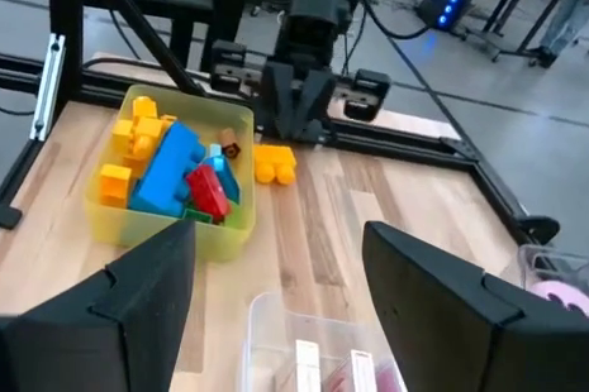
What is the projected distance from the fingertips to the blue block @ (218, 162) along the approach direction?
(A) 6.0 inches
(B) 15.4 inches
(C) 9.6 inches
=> B
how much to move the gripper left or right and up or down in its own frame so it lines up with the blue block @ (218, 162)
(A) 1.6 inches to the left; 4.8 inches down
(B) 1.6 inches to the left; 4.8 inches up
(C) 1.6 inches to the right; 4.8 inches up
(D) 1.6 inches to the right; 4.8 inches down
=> A
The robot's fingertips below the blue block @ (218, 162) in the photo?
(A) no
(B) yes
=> B
